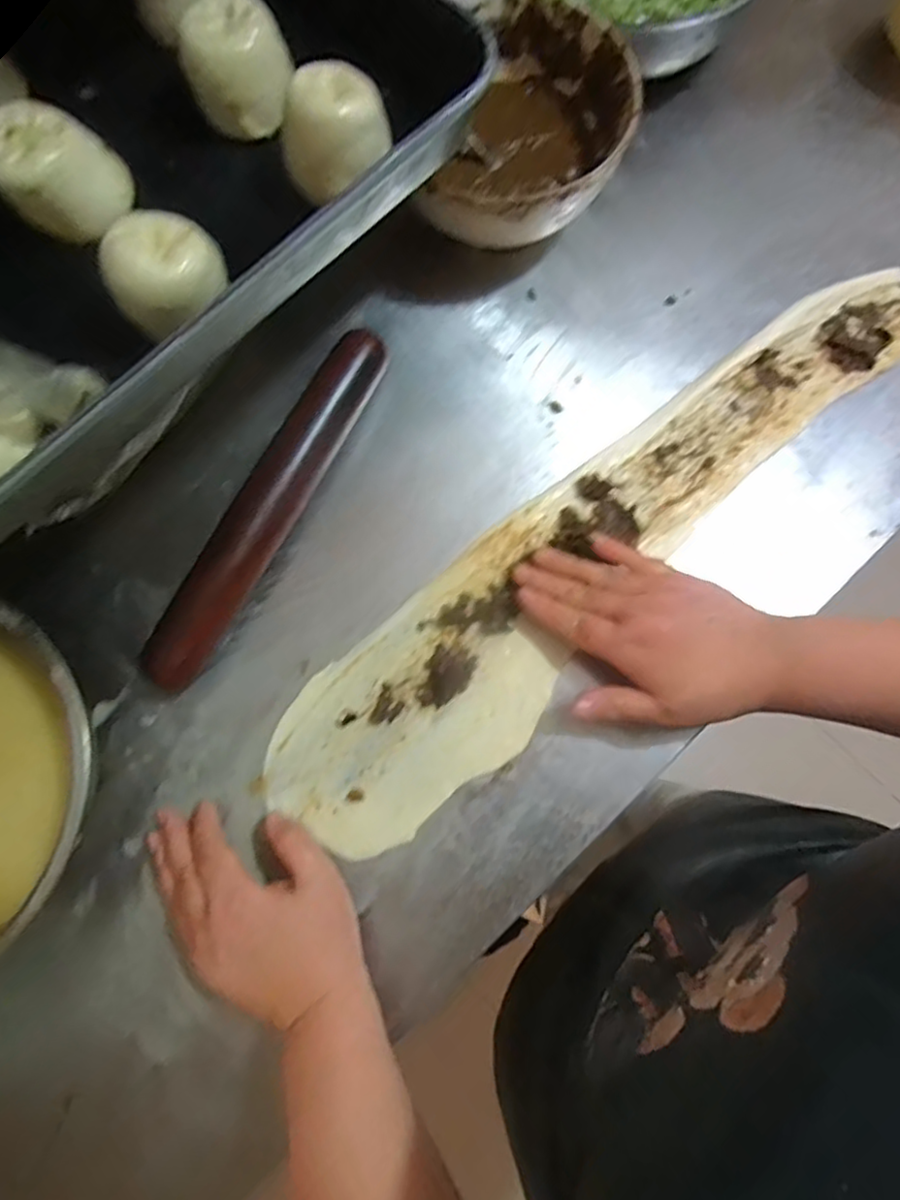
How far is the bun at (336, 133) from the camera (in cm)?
35.5
